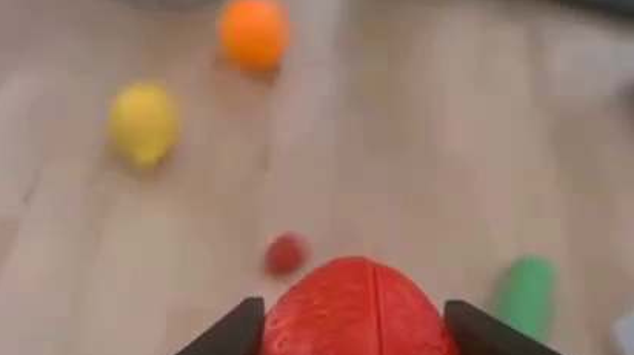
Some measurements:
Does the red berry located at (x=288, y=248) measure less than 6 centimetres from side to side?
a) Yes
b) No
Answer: a) Yes
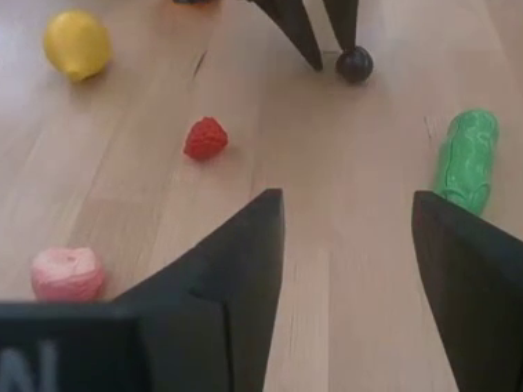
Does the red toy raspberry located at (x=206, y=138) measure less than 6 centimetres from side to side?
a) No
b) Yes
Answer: b) Yes
